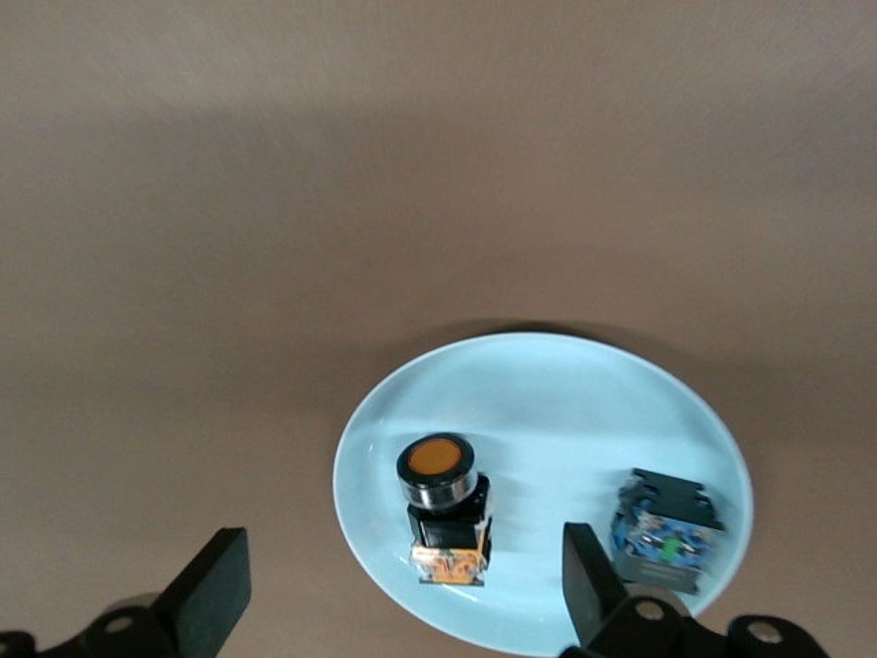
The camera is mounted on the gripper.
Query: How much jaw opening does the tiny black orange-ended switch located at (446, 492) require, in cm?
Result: around 3.6 centimetres
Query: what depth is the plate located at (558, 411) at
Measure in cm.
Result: around 23.3 centimetres
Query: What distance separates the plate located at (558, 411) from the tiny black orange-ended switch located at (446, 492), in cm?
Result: around 6.0 centimetres
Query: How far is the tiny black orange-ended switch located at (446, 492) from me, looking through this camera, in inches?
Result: around 8.7 inches
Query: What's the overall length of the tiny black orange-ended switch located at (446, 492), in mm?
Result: around 69 millimetres
